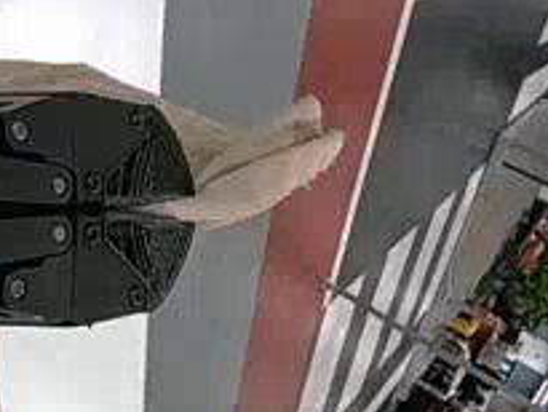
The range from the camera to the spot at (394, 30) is 302 cm.
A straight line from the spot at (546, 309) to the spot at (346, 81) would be 880 cm long.
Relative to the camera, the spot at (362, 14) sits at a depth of 269 cm.
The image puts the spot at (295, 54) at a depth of 245 cm.
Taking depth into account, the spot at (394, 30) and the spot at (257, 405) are 255 cm apart.
